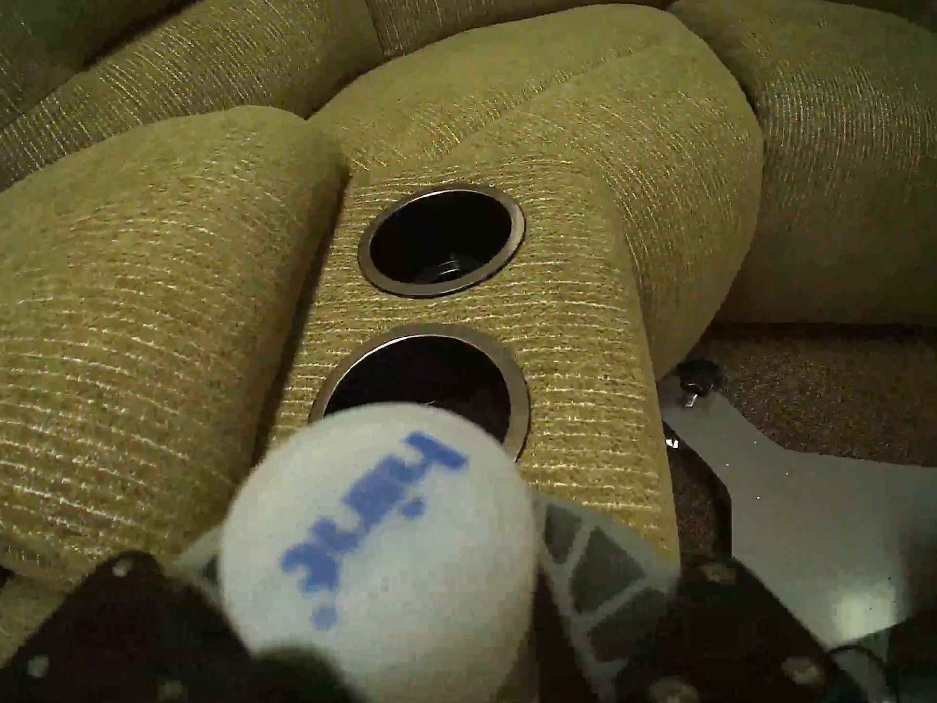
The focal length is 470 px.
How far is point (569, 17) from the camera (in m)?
0.691
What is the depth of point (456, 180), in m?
0.335
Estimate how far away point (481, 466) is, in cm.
8.9
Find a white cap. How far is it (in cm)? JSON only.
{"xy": [382, 538], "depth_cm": 7.5}
